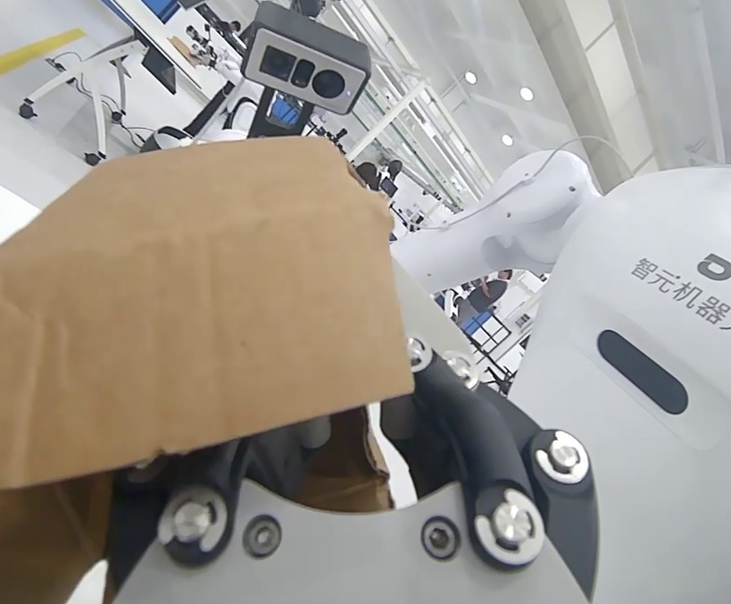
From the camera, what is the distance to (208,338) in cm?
6.3

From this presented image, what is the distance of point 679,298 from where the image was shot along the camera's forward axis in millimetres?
265

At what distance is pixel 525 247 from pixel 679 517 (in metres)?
0.28

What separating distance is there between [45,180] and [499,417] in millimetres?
2183

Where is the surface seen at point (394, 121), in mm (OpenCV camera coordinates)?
(420, -2492, 5634)

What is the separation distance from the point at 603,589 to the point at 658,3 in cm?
494.5

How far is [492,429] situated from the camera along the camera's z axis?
3.07 inches

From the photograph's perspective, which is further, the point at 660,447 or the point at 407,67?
the point at 407,67

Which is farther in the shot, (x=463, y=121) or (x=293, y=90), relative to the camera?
(x=463, y=121)

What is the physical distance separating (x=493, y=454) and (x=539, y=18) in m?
5.75

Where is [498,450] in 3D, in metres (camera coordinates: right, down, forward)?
(0.022, 0.024, 0.074)

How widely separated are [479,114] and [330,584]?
646.2 centimetres

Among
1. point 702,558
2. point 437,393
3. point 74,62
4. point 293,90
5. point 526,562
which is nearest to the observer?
point 526,562

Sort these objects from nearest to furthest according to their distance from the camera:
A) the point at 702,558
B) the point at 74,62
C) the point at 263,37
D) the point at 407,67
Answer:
the point at 263,37 < the point at 702,558 < the point at 74,62 < the point at 407,67

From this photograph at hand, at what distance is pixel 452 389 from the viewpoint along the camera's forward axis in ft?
0.28

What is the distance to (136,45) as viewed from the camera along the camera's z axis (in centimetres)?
202.8

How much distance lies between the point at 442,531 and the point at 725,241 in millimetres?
300

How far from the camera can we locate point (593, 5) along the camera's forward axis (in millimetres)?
3851

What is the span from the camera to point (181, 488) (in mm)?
66

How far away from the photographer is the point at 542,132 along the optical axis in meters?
5.67

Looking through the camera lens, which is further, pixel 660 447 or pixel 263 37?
pixel 660 447

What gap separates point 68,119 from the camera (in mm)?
2183

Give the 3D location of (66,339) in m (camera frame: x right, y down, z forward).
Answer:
(-0.043, 0.006, 0.060)
